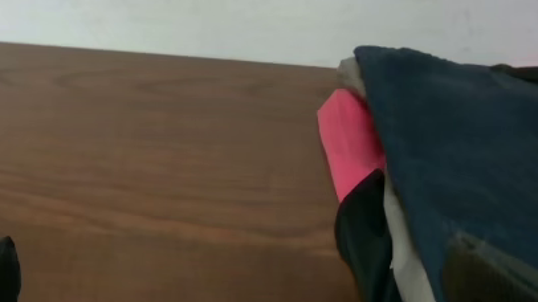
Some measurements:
Depth reading at the navy garment at (520,159)?

0.357 m

Align with the navy garment at (520,159): left or right?

right

